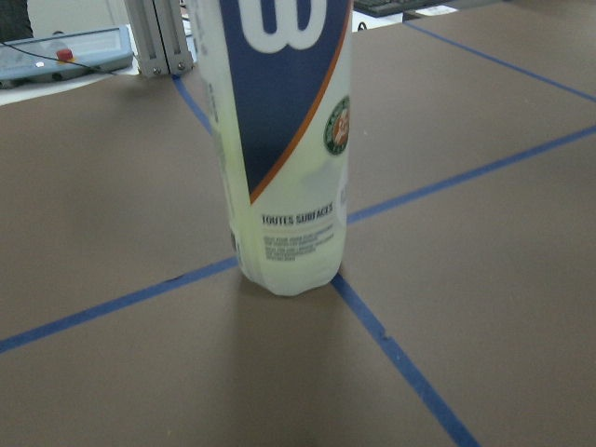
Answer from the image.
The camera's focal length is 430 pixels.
Tell me which of the point at (460,18) and the point at (118,135) sits nearer to the lens. Answer in JSON.
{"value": "point at (118,135)"}
Depth to the point at (129,129), please. I need it in cm. Answer in JSON.
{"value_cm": 43.0}
In the actual world, the point at (172,53) is how far from the point at (460,18), in cm? Answer in JSON.
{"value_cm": 41.3}
Of the two, the point at (233,217) and the point at (310,29), which is closest to the camera? Answer in JSON.
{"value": "point at (310,29)"}
How much distance separates the camera from the point at (172,53), in cm? Answer in JSON.
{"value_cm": 54.5}
Tell me how far into the scene the point at (192,64) sits, measured from the camera. I need it in cm. Answer in JSON.
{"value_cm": 55.1}
